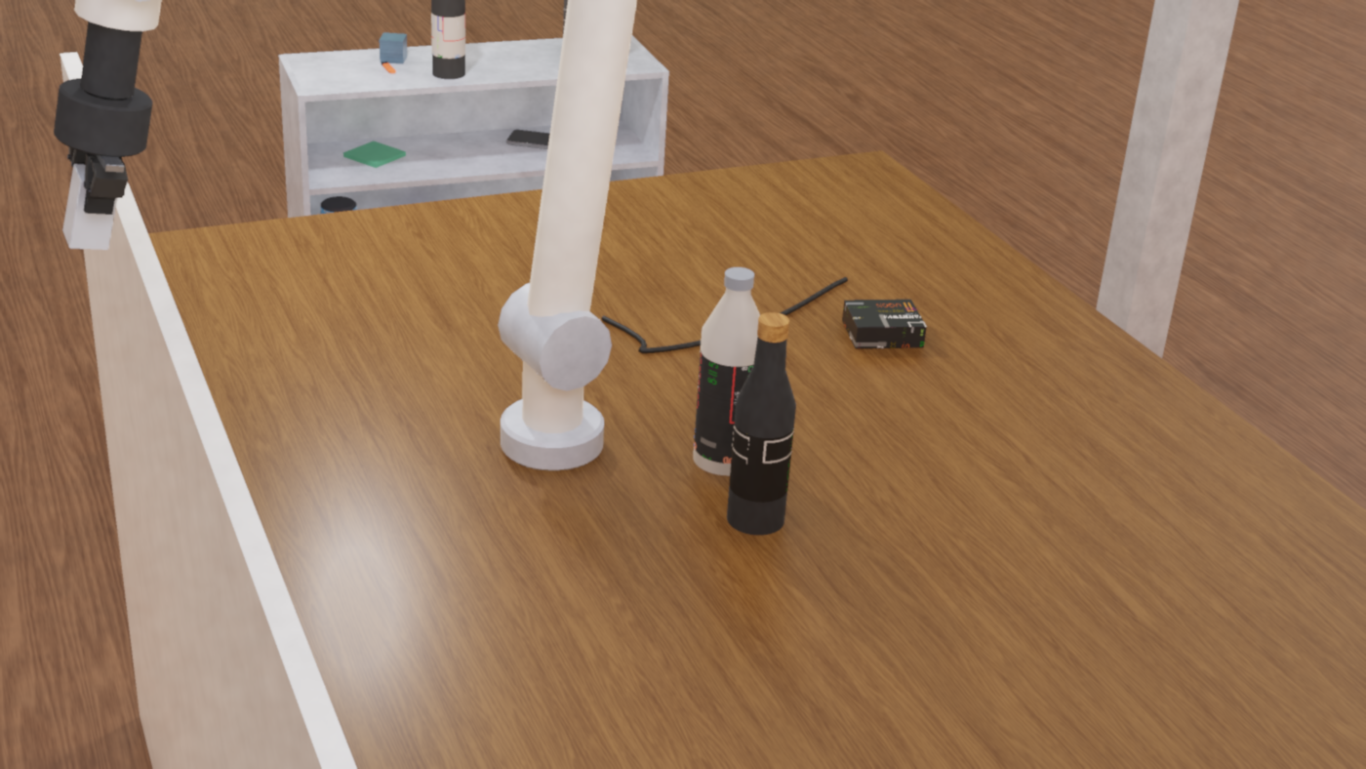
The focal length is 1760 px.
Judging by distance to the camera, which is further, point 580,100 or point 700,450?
point 700,450

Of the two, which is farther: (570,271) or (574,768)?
(570,271)

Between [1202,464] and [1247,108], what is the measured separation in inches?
149.39

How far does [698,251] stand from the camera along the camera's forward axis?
237.6 centimetres

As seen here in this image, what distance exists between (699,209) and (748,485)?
82.2 cm

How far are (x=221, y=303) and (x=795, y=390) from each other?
2.353 ft

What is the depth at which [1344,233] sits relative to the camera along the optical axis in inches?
181.95

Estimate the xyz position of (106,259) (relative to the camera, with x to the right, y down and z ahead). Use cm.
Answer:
(-65.5, -14.3, 199.7)

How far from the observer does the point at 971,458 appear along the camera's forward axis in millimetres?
1942

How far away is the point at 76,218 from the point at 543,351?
490mm

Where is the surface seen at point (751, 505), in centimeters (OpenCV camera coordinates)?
(6.9, 12.2, 176.9)

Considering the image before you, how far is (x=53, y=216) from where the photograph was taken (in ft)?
13.987

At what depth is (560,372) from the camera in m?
1.815

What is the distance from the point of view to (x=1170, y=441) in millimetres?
1999

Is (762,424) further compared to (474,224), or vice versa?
(474,224)

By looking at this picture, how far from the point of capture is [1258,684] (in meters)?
1.617

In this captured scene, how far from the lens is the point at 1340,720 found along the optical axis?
1578mm
